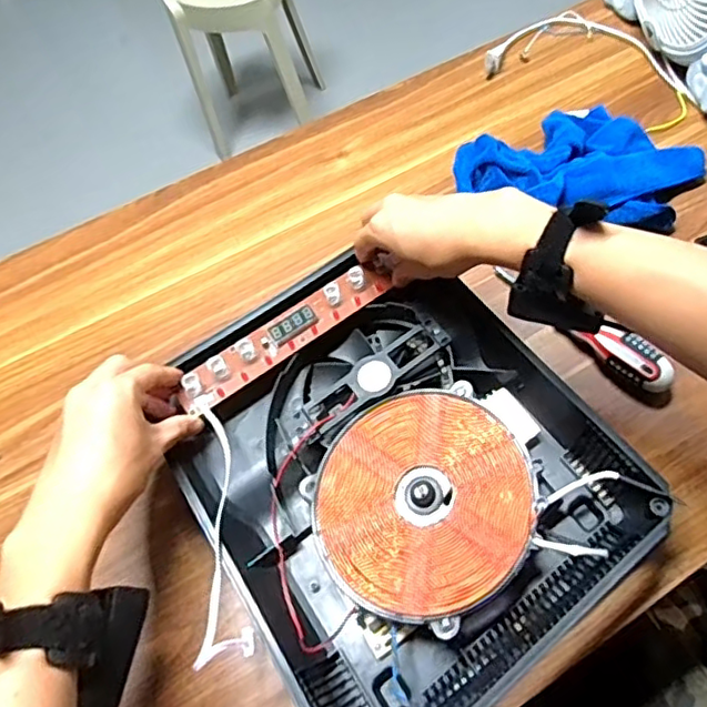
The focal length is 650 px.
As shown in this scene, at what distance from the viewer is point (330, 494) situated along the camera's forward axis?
1.630 feet

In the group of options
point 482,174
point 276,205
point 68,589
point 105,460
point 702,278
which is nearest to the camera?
point 702,278

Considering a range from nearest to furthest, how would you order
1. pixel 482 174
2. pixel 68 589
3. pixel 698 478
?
pixel 68 589
pixel 698 478
pixel 482 174

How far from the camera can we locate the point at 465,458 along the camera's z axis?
1.600ft

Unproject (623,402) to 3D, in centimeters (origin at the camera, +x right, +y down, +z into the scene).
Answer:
(22.8, 4.0, 53.7)

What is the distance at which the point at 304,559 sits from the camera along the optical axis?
517 mm

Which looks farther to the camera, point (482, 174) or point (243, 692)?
point (482, 174)

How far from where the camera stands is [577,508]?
1.645 feet

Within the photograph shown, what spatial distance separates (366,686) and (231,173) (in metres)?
0.519

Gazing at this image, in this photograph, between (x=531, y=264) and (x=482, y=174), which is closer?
(x=531, y=264)

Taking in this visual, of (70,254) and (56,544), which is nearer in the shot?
(56,544)

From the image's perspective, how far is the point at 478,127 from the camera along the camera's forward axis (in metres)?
0.714

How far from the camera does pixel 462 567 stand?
45.5 cm

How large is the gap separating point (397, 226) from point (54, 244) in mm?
421

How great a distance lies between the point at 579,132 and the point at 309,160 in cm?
30.0

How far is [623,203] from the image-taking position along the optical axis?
577 mm

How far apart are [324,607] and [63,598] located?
17.3 centimetres

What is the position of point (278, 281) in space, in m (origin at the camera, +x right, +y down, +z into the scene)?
(-0.072, -0.075, 0.659)

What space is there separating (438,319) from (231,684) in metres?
0.309

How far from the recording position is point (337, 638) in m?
0.483

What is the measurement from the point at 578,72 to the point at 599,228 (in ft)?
1.428

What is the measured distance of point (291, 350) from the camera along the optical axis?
55.7 centimetres

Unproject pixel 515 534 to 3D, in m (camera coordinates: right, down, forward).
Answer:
(0.113, 0.121, 0.457)
